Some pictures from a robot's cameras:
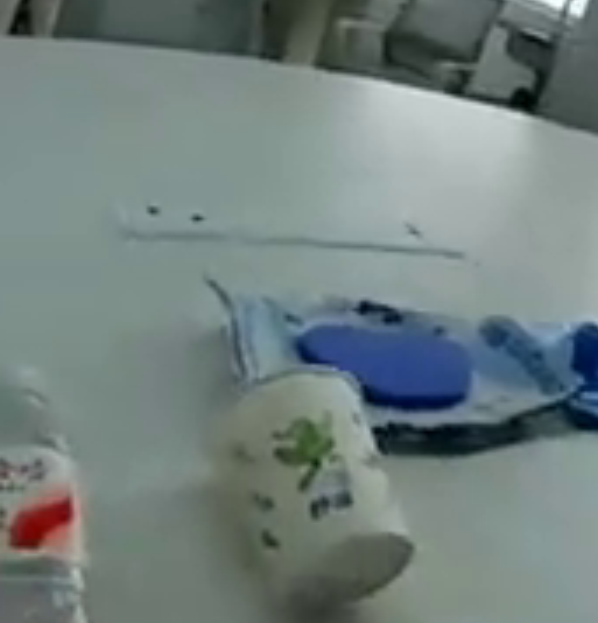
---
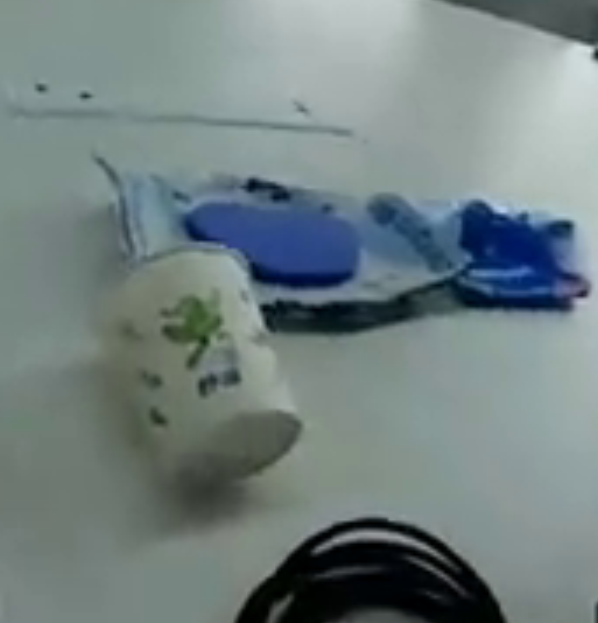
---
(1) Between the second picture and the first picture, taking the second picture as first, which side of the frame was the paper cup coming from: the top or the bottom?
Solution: the top
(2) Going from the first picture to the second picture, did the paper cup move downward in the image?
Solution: no
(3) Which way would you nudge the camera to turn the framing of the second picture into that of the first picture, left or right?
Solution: left
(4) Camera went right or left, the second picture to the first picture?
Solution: left
